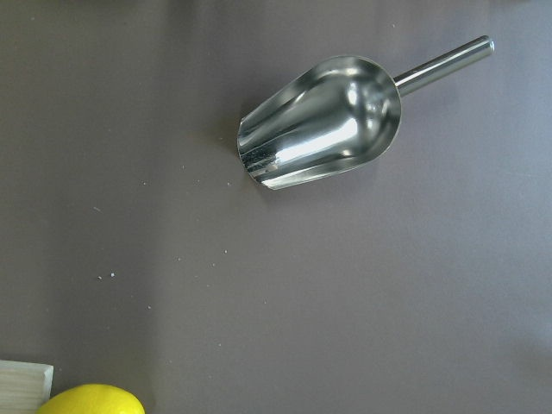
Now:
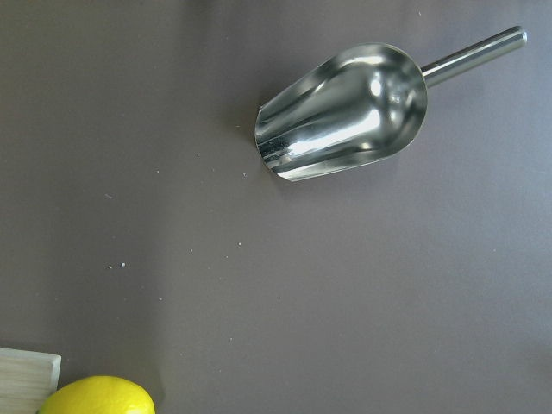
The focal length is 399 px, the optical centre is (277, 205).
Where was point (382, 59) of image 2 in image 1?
[357, 71]
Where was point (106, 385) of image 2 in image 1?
[97, 393]
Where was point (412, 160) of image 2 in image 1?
[391, 166]
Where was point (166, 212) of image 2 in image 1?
[153, 222]
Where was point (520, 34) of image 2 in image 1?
[488, 43]
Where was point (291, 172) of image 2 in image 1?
[274, 181]
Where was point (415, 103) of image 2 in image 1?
[389, 112]
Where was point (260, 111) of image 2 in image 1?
[242, 123]
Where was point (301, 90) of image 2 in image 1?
[281, 101]
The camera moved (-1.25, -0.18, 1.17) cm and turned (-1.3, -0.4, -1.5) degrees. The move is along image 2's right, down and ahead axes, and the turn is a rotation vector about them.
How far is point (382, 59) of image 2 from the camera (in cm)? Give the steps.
Same point in image 1: (357, 71)
Lens distortion: small
Corrected for the turn = (357, 71) rotated by (1.3, 0.4, 1.5) degrees = (364, 63)
Parallax in x = 364 - 382 = -18 px
Pixels from centre = 364 - 277 = 87 px
Depth = (focal length * move right - pixels from centre * move ahead) / parallax = (399 * (-1.25) - 87 * 1.17) / (-18) = (-498.75 - 101.79) / (-18) = -600.54 / (-18) = 33.4 cm
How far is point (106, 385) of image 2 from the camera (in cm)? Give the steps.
Same point in image 1: (97, 393)
Lens distortion: small
Corrected for the turn = (97, 393) rotated by (1.3, 0.4, 1.5) degrees = (97, 377)
Parallax in x = 97 - 106 = -9 px, too small to triangulate
Depth by eye ~ 31.8 cm
